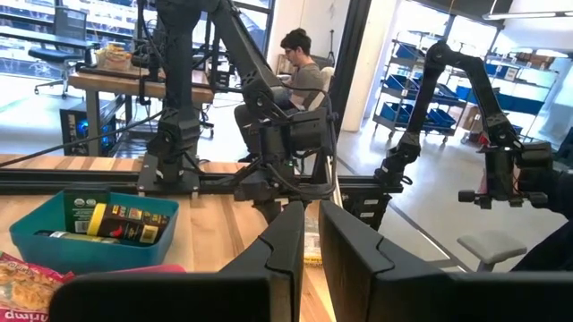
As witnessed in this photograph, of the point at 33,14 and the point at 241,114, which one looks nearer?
the point at 241,114

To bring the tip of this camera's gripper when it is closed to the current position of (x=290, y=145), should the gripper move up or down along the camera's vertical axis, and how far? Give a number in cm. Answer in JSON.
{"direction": "up", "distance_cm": 5.1}

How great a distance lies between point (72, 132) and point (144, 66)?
3.580 ft

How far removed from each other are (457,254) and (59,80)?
4.798m

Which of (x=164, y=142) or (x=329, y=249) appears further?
(x=164, y=142)

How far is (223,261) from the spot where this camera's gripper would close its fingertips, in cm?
41.0

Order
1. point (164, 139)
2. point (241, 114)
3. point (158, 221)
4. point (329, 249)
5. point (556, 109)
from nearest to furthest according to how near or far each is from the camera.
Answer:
point (329, 249), point (158, 221), point (241, 114), point (164, 139), point (556, 109)

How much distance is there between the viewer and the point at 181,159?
62.1cm

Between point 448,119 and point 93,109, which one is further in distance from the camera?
point 448,119

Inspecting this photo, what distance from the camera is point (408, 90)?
4432 mm

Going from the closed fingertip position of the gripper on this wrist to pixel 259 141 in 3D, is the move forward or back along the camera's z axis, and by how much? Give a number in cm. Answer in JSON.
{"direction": "forward", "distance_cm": 39.5}

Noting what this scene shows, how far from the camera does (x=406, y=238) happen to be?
92.83 inches

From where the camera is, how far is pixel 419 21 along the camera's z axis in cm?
432.0

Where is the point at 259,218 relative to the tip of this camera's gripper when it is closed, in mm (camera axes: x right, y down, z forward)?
(-72, 97, 505)

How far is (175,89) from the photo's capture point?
562 millimetres

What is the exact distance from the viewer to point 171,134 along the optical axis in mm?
576

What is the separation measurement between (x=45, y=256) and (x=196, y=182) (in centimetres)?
31.5

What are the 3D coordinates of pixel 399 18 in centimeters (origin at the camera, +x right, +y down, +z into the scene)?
(164.1, -214.7, 424.1)

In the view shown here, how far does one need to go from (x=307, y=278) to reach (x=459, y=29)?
17.594 feet

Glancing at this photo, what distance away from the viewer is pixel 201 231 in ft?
1.773

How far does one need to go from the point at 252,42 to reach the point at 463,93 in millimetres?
5419

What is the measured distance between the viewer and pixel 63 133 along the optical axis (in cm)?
230.8

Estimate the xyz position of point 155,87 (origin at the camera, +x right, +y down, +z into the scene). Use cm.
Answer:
(-79.1, -45.6, 171.6)

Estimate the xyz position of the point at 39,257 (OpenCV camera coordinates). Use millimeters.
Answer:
(-320, 120, 369)

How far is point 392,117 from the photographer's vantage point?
449.3 centimetres

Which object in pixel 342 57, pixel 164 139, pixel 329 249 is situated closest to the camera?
pixel 329 249

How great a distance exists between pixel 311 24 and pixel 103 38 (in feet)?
8.706
